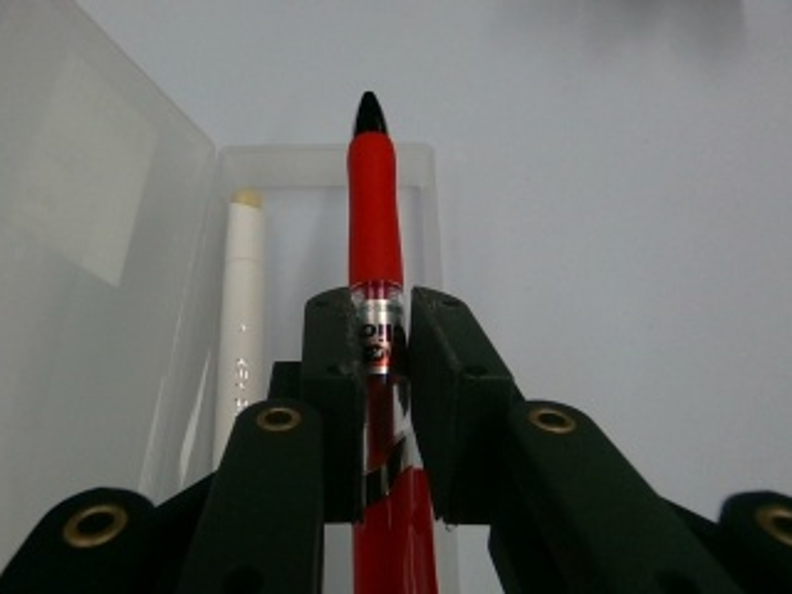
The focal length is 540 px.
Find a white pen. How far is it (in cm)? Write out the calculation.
Position in the image: (238, 298)
Edges: (220, 328), (262, 330)
Size in pixels = sqrt((262 - 220)^2 + (330 - 328)^2) = 42 px
Actual size ≈ 1.2 cm
Distance = focal length * actual size / size in pixels = 540 * 1.2 / 42 = 15.4 cm
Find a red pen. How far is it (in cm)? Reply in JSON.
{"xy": [374, 196], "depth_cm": 10.0}
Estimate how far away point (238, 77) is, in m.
0.227
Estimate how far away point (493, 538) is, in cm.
7.5
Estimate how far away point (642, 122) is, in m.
0.199
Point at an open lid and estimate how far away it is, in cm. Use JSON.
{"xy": [21, 285], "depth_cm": 11.5}
